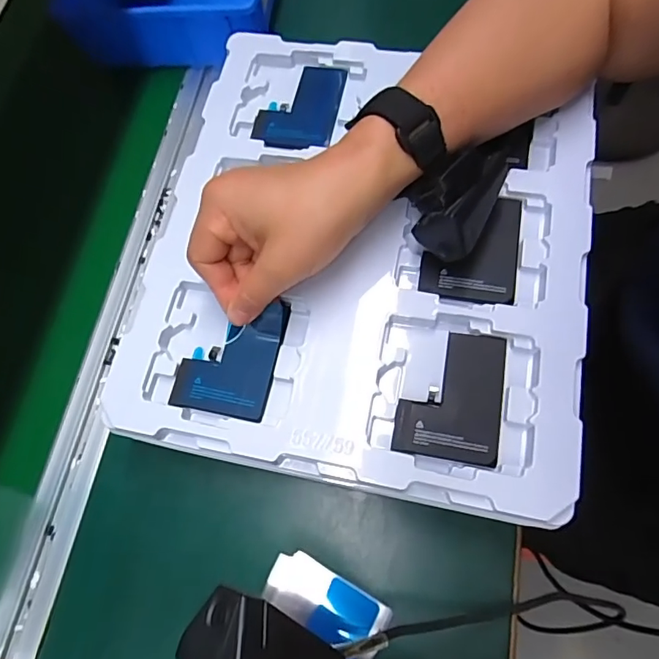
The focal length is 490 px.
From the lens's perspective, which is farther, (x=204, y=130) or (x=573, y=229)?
(x=204, y=130)

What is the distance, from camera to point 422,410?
0.289 m

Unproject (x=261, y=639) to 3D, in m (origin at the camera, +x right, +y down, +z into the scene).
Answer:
(-0.025, 0.113, 0.180)

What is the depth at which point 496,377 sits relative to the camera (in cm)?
29.3

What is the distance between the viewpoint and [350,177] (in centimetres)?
25.8

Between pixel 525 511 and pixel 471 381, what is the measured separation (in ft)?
0.248

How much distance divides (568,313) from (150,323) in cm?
25.9

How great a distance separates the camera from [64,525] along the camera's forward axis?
357 mm

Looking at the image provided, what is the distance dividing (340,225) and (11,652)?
352mm

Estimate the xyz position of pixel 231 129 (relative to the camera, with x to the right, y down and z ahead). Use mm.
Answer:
(-73, -149, 366)

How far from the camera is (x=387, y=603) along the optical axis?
0.310 meters

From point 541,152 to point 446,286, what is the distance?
5.04 inches

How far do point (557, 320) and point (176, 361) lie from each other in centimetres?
23.6

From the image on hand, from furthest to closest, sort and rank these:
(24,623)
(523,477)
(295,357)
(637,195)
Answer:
(637,195) > (24,623) > (295,357) > (523,477)

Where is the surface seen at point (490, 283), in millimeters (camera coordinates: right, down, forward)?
(101, -29, 310)

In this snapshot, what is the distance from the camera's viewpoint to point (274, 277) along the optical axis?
0.889 feet

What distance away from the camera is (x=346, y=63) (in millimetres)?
378

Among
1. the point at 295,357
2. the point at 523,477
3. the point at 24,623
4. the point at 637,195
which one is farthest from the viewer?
the point at 637,195

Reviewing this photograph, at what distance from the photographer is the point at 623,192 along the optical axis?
1.218m

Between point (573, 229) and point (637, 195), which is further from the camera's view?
point (637, 195)

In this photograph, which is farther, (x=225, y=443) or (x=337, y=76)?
(x=337, y=76)

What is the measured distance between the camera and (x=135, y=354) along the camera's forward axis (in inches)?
12.21

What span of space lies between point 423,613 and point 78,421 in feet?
0.942
